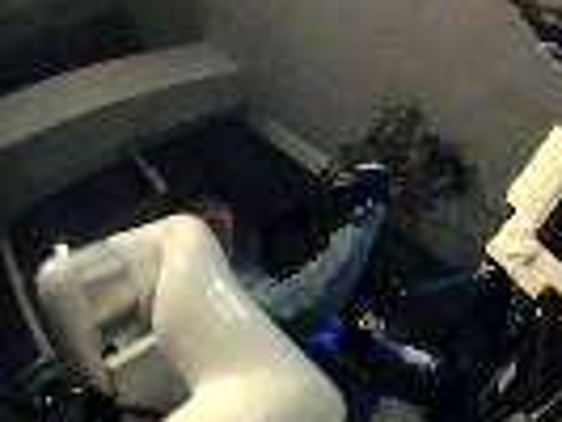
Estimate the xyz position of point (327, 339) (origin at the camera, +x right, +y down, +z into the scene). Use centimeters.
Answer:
(9.7, 32.3, 79.2)

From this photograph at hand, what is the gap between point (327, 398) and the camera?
226 mm

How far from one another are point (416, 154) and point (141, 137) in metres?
2.52

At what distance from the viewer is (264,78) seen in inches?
120.91

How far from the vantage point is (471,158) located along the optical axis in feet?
5.97

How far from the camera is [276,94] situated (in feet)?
9.94

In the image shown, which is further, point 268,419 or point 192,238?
point 192,238

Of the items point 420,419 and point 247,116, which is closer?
point 420,419

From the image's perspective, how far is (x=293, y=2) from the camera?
2405 mm

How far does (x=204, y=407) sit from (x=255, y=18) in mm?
3241

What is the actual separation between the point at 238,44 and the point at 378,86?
172.6cm

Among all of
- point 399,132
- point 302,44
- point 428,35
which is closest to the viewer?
point 428,35

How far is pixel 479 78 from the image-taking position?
60.87 inches

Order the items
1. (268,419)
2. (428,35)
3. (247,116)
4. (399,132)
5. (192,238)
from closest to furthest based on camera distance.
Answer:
(268,419)
(192,238)
(428,35)
(399,132)
(247,116)

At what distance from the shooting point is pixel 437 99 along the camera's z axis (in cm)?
182.6

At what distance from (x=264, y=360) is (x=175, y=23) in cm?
478.2

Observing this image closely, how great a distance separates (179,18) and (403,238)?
150.48 inches

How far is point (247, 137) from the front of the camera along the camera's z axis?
3408mm

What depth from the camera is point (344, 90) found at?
2.40 meters

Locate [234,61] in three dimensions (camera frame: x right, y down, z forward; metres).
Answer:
(-0.577, -1.521, 3.334)

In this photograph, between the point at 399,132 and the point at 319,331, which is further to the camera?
the point at 399,132

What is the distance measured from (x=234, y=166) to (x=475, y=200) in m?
2.13

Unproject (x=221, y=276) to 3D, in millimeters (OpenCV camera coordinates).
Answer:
(-49, 52, 273)
